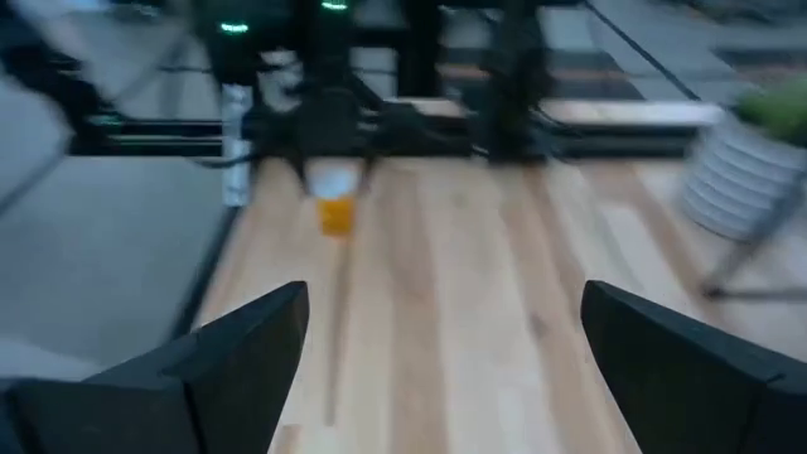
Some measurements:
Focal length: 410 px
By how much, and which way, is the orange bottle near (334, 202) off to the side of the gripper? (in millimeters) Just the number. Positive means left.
+93
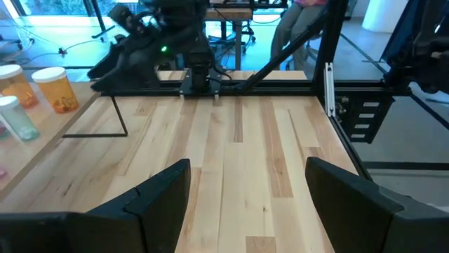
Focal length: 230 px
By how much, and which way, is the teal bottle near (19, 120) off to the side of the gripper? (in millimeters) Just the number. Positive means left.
+301
